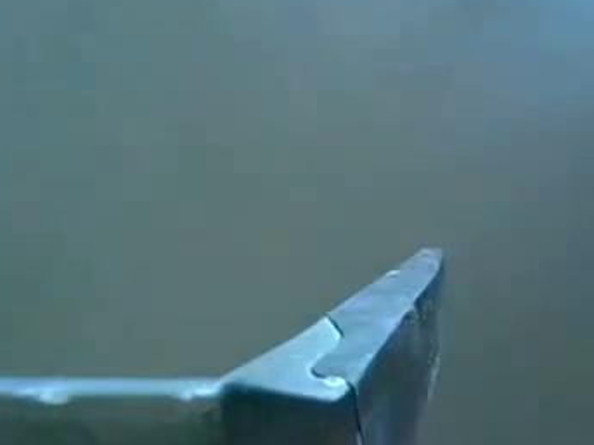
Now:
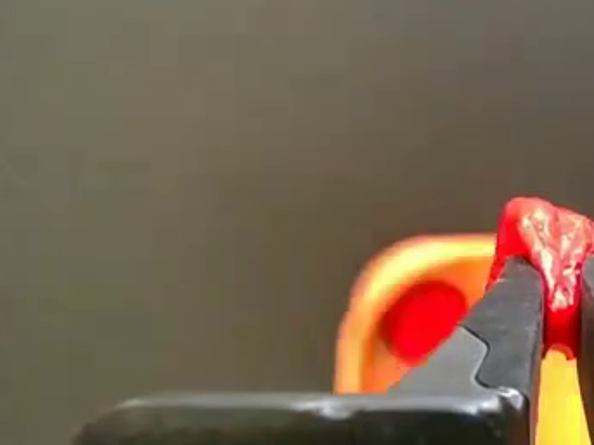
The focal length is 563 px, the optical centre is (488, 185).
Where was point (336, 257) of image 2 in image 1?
out of view
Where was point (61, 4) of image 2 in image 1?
hidden
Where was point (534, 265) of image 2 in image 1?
on the gripper
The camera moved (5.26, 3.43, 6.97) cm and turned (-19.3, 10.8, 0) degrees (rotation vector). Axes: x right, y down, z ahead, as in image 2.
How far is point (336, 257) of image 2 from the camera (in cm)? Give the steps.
Same point in image 1: out of view, so can't triangulate
Depth by eye ≈ 23.7 cm
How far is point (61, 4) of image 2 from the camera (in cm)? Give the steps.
Same point in image 1: hidden, so can't triangulate
Depth by eye ≈ 19.5 cm
